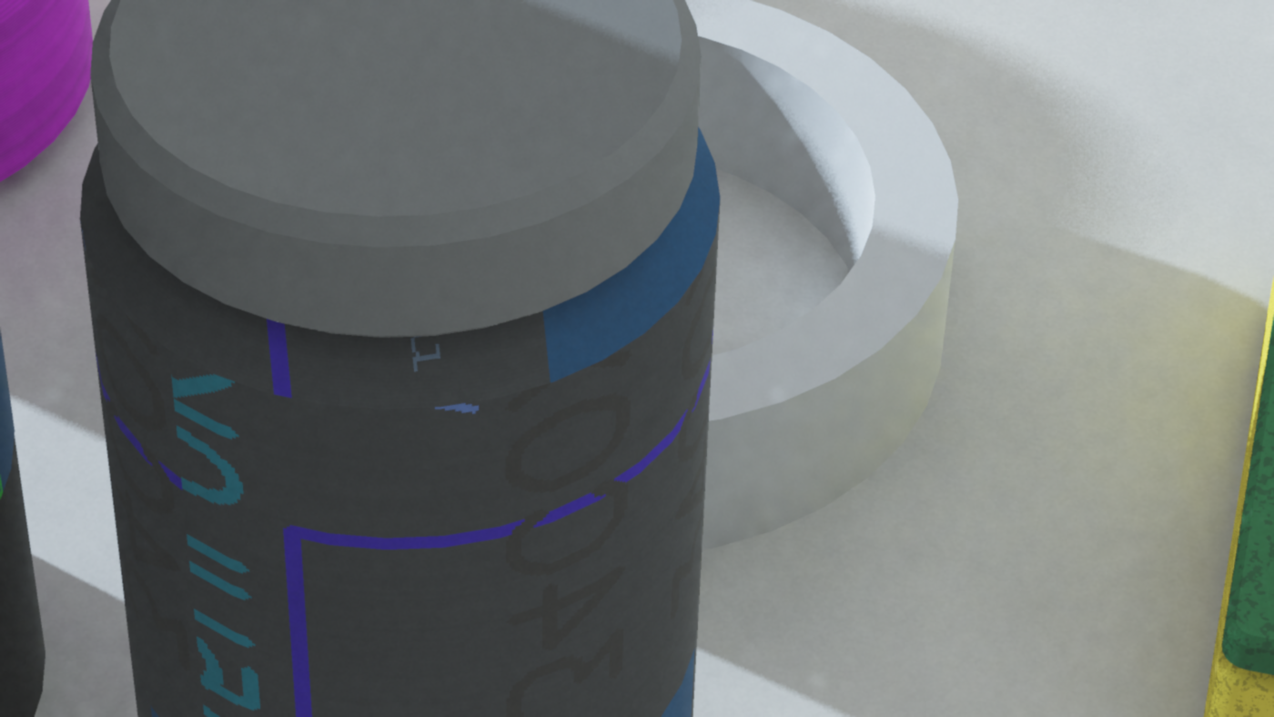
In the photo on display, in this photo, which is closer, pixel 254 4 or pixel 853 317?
pixel 254 4

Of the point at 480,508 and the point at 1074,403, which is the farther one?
the point at 1074,403

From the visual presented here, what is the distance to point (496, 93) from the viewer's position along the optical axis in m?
0.320

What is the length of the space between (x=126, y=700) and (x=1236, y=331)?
0.558 ft

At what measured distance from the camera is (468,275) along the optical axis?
0.310 m

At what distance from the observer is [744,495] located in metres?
0.445

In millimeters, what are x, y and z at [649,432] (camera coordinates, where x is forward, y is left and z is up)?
(336, -1, -7)

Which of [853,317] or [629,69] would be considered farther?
[853,317]

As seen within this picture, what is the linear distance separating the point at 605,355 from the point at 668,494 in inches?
1.13

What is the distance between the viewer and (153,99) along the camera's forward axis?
1.043 ft

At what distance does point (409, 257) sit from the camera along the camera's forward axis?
0.307 meters

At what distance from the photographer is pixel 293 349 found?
0.317 m

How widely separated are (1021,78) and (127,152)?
0.788 ft

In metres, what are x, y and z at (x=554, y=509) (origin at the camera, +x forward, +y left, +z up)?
(0.331, 0.008, -0.015)

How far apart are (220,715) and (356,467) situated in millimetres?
47

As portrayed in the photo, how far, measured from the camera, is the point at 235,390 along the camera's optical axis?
1.047ft

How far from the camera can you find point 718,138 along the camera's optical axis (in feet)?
1.656

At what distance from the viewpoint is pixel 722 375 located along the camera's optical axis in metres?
0.439

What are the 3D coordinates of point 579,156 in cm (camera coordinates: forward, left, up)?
(31.3, 0.5, 1.9)

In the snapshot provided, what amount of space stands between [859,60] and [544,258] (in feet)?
0.611
